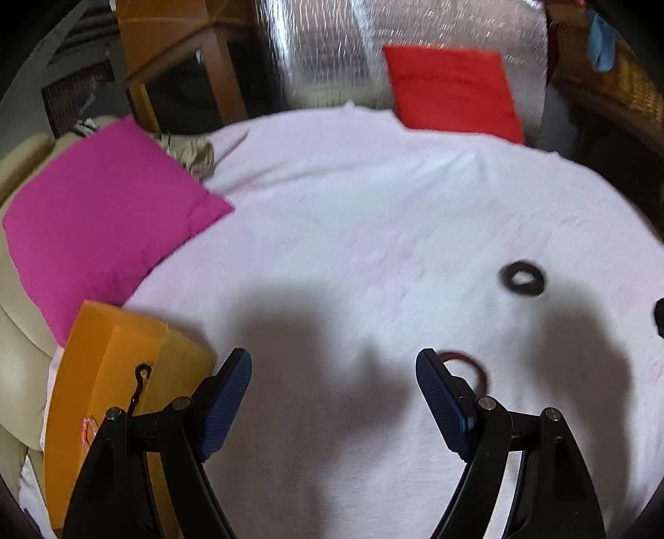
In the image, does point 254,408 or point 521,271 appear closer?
point 254,408

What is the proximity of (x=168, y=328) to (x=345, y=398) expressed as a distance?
0.13m

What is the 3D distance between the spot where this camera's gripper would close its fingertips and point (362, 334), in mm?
73

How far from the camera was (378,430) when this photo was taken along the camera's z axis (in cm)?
14.8

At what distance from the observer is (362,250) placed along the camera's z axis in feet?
0.85

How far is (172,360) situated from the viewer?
5.75 inches

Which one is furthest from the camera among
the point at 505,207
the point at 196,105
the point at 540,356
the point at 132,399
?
the point at 196,105

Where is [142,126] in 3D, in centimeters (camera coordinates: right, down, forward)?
(-68.9, -57.7, 59.8)

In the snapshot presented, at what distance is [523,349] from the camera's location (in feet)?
0.53

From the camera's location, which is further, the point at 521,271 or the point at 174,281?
the point at 174,281

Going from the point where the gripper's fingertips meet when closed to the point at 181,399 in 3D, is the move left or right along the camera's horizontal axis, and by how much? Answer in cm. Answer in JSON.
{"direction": "left", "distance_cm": 5.2}

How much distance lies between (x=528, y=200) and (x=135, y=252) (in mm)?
571

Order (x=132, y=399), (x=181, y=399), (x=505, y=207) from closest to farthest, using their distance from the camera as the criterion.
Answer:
(x=181, y=399)
(x=132, y=399)
(x=505, y=207)

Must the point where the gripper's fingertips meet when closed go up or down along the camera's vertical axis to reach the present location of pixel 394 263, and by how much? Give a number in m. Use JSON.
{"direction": "up", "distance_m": 0.056}

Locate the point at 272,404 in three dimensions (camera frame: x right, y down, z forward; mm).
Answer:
(-44, 89, 171)

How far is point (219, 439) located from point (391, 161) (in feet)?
1.47

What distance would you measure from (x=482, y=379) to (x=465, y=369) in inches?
0.65

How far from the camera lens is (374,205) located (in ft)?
1.03

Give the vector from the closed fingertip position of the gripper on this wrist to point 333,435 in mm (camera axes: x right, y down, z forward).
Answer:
(1, 68, 20)

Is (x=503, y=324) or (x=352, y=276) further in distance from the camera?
(x=352, y=276)

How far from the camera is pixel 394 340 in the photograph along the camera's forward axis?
7.55 inches

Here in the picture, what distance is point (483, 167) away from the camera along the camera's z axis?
1.162ft

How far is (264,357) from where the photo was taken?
19.8 centimetres

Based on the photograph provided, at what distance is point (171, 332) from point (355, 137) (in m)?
0.44

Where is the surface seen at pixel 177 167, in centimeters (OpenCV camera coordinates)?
(-26.8, -20.4, 35.1)

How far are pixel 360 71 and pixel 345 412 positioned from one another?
3.082ft

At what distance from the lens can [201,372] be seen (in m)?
0.18
